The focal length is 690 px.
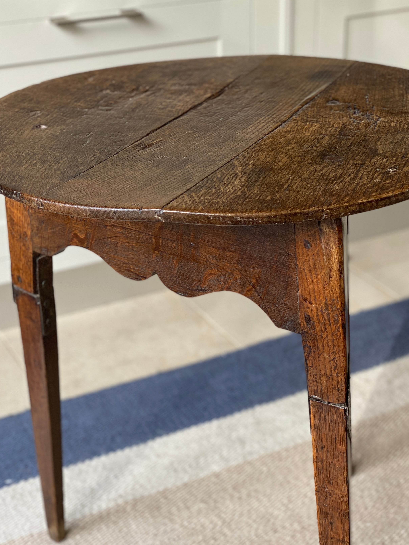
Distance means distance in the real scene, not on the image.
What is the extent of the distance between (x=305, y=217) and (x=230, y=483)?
0.70 metres

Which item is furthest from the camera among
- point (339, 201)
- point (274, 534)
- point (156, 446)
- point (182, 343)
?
point (182, 343)

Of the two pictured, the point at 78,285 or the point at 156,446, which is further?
the point at 78,285

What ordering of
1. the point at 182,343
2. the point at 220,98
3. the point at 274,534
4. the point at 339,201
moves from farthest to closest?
the point at 182,343, the point at 274,534, the point at 220,98, the point at 339,201

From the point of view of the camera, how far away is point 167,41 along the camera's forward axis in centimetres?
155

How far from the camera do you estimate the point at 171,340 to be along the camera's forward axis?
1.59 meters

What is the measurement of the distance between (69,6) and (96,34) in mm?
80

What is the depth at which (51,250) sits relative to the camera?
82 centimetres

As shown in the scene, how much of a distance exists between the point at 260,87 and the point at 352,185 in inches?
14.3

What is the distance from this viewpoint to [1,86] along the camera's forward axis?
1444mm

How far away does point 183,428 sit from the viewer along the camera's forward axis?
130cm

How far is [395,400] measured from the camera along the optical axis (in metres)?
1.35

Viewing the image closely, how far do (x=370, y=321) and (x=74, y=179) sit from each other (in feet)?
3.53

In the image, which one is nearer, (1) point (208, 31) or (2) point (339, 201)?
(2) point (339, 201)

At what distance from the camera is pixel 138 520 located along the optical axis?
1107 millimetres

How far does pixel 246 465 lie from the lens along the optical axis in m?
1.20

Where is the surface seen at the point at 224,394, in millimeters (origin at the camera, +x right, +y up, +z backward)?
(39, -242, -1385)

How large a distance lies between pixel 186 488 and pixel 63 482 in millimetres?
212

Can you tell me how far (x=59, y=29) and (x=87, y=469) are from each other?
89 cm

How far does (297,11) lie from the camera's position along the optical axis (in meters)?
1.64

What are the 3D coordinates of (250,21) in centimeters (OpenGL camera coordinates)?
(11, 59, -162)

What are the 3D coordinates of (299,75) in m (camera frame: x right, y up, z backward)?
(0.13, 0.28, -0.98)

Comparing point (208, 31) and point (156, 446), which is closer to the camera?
point (156, 446)
